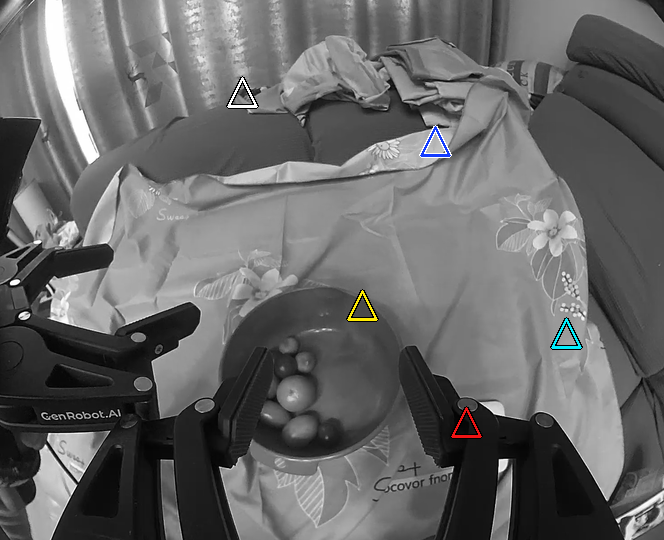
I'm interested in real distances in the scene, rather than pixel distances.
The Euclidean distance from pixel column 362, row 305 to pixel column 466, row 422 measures 260 millimeters.
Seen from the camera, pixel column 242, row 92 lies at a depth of 599 millimeters.
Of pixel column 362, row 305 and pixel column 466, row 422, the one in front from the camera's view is pixel column 466, row 422.
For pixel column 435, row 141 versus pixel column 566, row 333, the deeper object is pixel column 435, row 141.
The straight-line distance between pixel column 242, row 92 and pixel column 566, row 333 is 890 millimeters.
